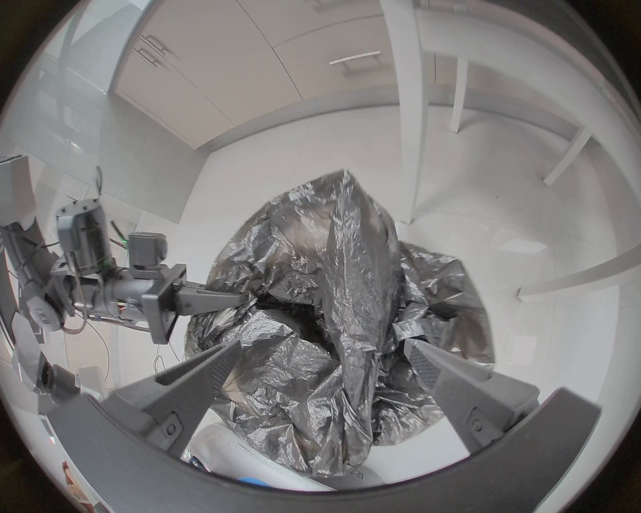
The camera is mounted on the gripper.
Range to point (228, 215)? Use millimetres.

roughly 652 millimetres

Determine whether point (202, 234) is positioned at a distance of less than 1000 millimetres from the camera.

yes

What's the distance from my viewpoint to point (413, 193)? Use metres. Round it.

roughly 0.27 metres

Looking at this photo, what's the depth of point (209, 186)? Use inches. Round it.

roughly 31 inches

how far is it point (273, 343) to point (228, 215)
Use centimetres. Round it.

roughly 64 centimetres

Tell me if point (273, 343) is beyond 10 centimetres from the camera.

yes

